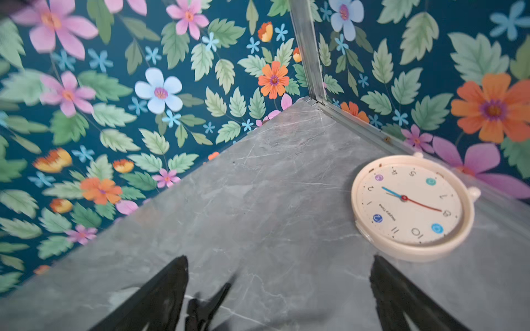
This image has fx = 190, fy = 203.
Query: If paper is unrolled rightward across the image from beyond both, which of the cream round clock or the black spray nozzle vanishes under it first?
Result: the black spray nozzle
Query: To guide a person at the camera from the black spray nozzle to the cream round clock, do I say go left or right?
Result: right
